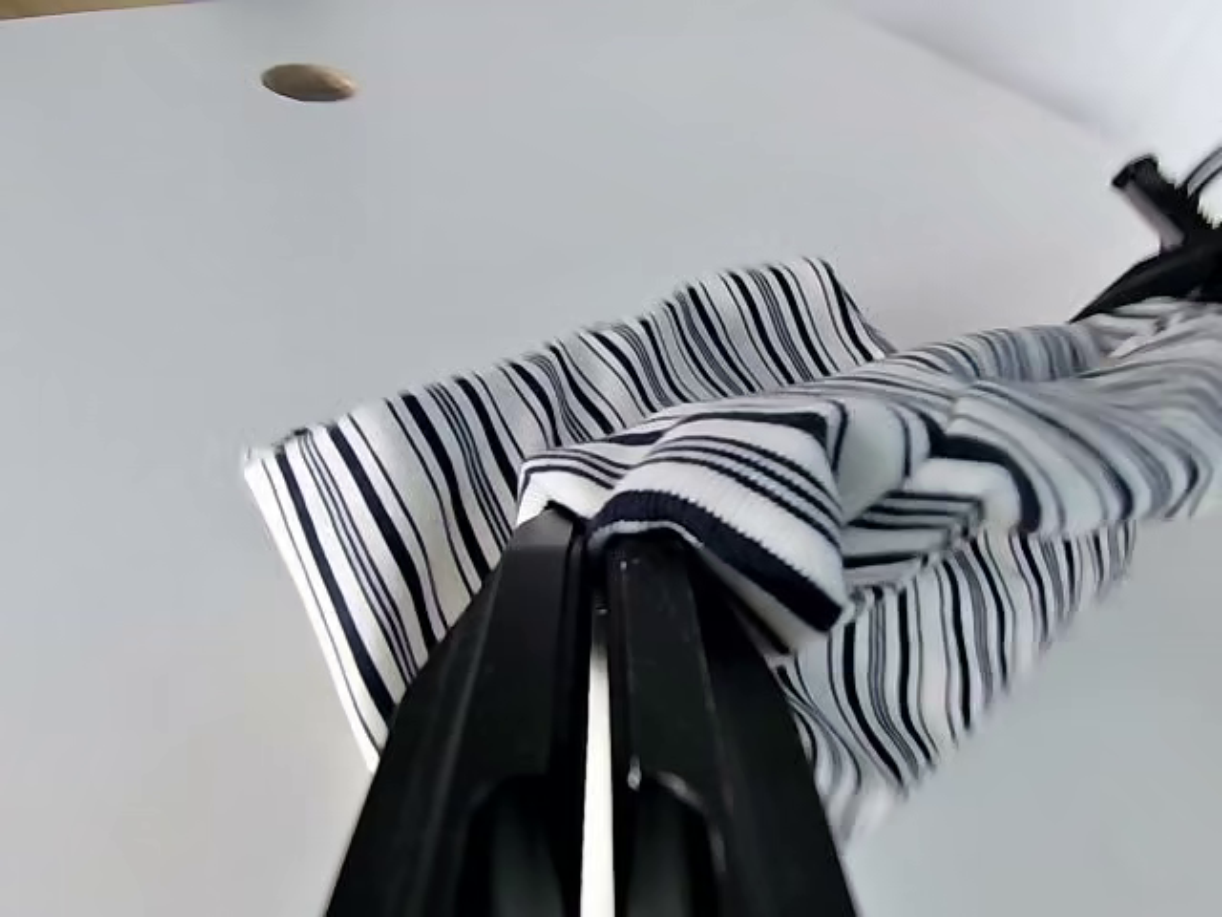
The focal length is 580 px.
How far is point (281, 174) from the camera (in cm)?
25.3
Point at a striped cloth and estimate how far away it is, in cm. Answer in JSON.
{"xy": [778, 428], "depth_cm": 8.3}
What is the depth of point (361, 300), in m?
0.219
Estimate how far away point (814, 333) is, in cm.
24.1
